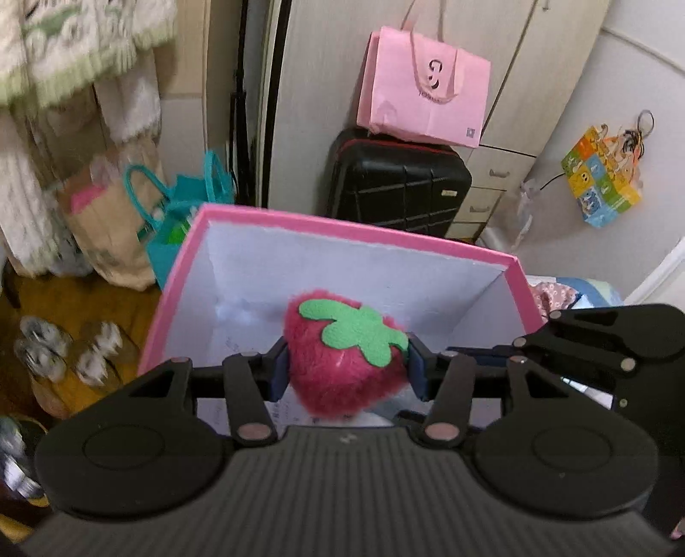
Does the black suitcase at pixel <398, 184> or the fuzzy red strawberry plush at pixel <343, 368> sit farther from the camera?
The black suitcase is deeper.
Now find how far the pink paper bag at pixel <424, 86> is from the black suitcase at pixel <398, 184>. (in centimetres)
I get 25.2 centimetres.
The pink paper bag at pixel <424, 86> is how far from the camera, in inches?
25.9 inches from the camera.
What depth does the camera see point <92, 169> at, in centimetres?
The camera is 60.6 centimetres from point <92, 169>.
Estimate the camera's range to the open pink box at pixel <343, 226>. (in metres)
About 0.179 metres from the camera.
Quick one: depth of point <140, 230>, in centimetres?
67.5 centimetres from the camera.
